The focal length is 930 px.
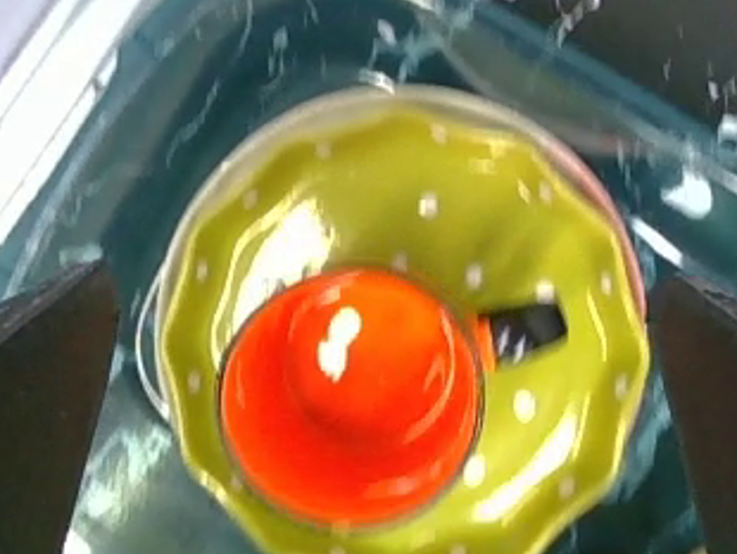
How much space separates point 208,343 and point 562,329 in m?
0.153

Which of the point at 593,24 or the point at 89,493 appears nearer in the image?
the point at 593,24

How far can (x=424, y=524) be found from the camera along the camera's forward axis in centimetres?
39.7

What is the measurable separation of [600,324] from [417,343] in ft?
0.337

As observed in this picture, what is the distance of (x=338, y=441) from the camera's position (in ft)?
1.069

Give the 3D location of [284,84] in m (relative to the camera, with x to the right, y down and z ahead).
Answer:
(-0.038, -0.087, 0.414)

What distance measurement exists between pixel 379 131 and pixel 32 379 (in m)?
0.277

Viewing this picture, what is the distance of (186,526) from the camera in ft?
1.404

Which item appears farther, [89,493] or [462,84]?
[89,493]

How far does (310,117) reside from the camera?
0.385m

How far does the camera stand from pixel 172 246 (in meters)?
0.402

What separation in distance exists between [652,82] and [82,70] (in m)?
0.267

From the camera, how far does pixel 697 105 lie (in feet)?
1.305

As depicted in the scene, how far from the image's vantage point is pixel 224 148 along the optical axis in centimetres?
42.4

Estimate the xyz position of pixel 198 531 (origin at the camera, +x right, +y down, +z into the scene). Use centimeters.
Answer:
(-7.4, 11.1, 42.5)

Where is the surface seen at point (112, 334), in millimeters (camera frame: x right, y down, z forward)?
(-40, 9, 150)

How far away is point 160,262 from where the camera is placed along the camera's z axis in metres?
0.428

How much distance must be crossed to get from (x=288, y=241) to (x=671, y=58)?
0.186 metres

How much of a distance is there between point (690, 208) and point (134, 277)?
0.250 m

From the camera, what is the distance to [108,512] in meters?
0.433
